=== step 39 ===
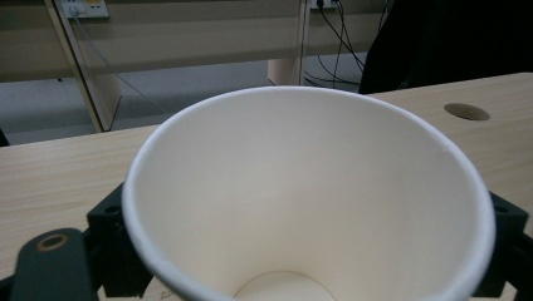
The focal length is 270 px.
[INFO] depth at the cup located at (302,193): 0.128 meters
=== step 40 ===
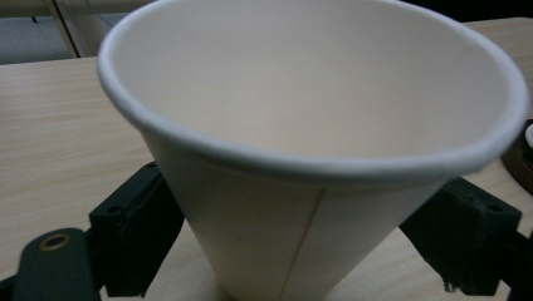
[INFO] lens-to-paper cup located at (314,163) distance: 0.029 meters
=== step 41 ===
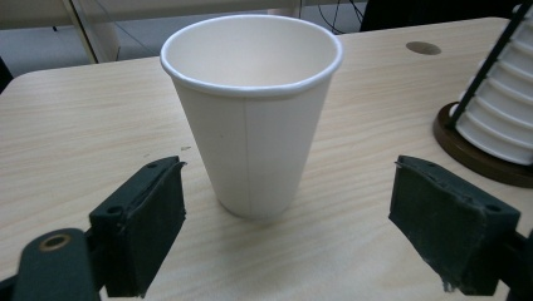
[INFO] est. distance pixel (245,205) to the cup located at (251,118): 0.074 meters
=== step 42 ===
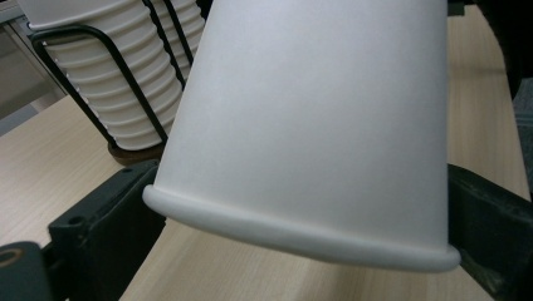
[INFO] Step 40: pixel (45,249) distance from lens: 0.058 meters
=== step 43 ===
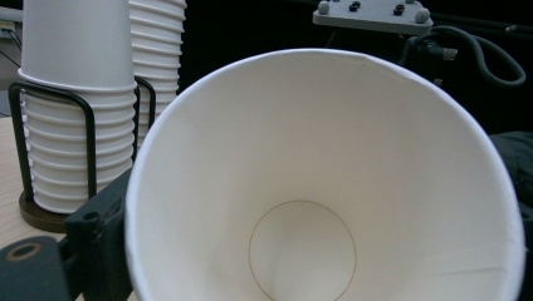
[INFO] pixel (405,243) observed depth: 0.081 meters
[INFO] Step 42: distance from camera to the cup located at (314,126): 0.054 meters
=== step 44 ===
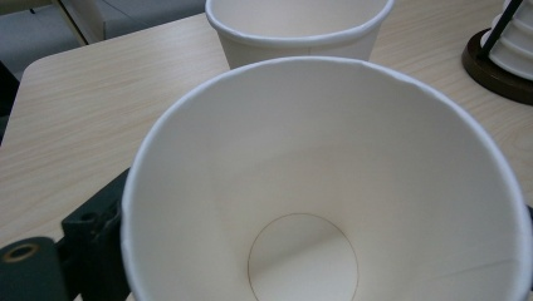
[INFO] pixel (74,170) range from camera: 0.211 meters
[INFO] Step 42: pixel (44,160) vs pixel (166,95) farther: pixel (44,160)
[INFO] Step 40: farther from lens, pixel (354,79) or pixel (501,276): pixel (354,79)
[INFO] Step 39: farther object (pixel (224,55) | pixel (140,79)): pixel (140,79)
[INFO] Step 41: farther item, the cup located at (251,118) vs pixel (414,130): pixel (414,130)
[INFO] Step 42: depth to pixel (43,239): 0.224 meters
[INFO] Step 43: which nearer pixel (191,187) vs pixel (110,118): pixel (191,187)
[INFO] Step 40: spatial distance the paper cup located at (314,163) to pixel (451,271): 0.069 meters
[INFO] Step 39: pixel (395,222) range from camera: 0.092 meters
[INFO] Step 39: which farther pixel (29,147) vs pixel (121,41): pixel (121,41)
